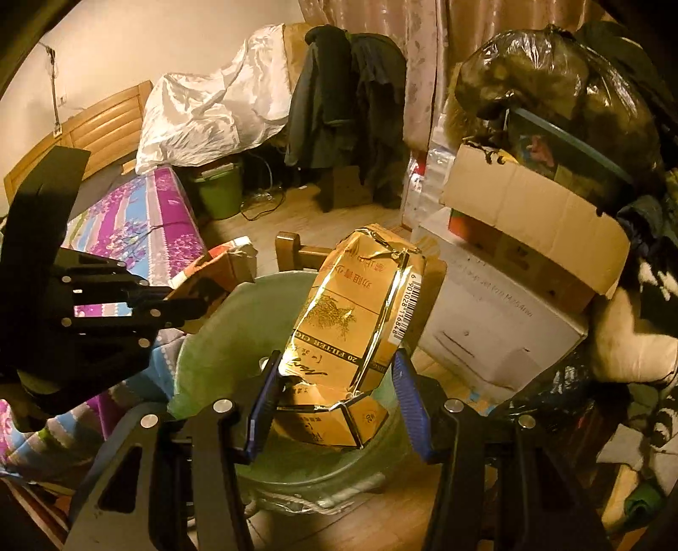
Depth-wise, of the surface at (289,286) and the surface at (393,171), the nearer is the surface at (289,286).
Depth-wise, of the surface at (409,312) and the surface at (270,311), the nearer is the surface at (409,312).
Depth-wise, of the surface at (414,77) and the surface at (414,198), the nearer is the surface at (414,77).
